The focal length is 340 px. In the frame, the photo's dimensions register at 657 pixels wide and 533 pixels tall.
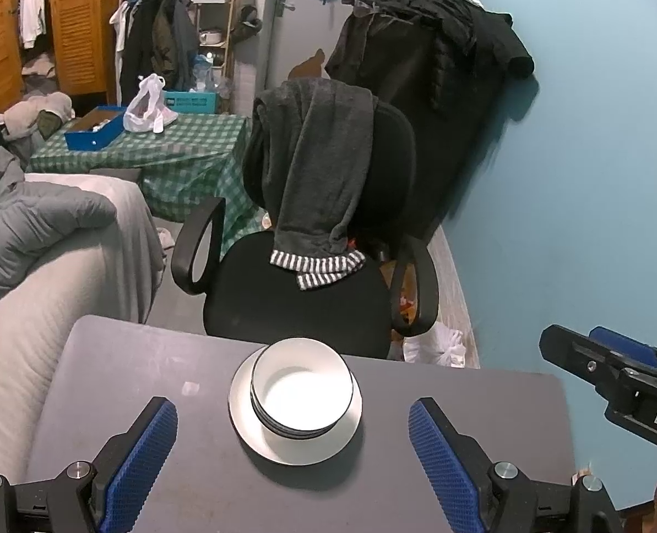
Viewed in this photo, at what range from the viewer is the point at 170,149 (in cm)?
130.9

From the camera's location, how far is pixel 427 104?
89.6cm

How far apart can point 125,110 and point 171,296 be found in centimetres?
99.2

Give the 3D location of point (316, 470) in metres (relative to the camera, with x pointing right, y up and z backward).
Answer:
(-0.010, -0.262, -0.379)

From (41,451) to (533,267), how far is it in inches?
40.87

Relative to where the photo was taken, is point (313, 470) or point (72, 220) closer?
point (313, 470)

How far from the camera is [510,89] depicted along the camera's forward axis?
82.2cm

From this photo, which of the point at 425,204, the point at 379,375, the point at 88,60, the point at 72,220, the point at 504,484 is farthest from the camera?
the point at 88,60

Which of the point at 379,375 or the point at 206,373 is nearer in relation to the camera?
the point at 206,373

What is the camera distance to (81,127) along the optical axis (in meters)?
1.193

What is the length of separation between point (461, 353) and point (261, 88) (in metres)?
2.358

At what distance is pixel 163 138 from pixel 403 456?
154.2 centimetres

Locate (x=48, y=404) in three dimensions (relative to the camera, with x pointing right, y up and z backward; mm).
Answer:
(-394, -184, -326)

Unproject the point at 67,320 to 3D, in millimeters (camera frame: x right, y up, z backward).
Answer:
(-671, -122, -676)

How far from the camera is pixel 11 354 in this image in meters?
0.528

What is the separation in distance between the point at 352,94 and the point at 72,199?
30.75 inches

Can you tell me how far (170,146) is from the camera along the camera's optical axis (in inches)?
51.97

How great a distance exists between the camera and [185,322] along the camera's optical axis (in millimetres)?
1189

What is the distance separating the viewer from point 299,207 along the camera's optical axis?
34.69 inches

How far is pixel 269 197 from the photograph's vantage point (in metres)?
0.862

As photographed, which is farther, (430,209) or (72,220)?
(430,209)

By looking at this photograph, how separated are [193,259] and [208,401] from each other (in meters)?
0.329

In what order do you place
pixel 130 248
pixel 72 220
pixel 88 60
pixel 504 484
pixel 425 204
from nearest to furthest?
pixel 504 484
pixel 72 220
pixel 130 248
pixel 425 204
pixel 88 60
